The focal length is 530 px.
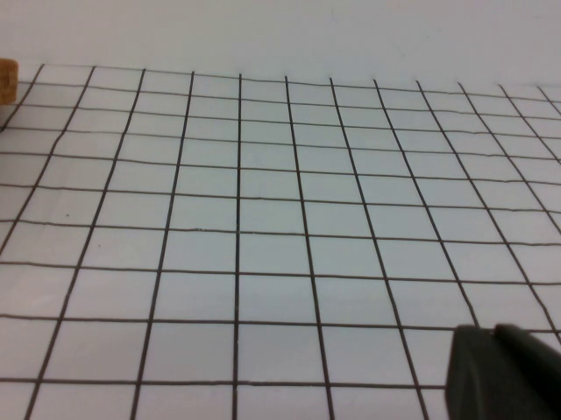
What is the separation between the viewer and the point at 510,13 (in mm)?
622

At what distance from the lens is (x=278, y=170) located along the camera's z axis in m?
0.47

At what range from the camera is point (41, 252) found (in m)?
0.36

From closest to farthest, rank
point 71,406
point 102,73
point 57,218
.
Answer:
point 71,406 → point 57,218 → point 102,73

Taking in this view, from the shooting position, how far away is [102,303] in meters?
0.33

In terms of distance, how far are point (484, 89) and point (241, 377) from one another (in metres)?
0.53

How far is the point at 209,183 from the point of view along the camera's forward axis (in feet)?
1.45

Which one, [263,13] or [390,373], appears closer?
[390,373]

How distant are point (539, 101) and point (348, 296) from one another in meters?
0.46

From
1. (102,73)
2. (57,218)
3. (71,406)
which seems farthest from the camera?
(102,73)

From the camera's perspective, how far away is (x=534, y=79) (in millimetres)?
686

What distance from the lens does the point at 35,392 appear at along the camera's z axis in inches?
11.14

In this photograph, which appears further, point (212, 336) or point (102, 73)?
point (102, 73)

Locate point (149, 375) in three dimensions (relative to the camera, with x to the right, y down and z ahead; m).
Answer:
(-0.072, 0.086, 0.298)

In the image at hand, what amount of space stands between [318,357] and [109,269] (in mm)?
149

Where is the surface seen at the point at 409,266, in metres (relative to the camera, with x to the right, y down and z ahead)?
(0.098, 0.034, 0.400)

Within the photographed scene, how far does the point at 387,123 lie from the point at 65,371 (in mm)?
407

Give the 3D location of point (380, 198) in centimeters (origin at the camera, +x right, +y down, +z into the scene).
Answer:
(8.9, -2.0, 46.3)

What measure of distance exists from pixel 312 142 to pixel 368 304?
0.674 ft

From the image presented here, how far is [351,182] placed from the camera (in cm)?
47.5

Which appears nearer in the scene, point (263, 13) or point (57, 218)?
point (57, 218)

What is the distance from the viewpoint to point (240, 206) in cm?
42.5

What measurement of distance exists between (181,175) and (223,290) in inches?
5.23
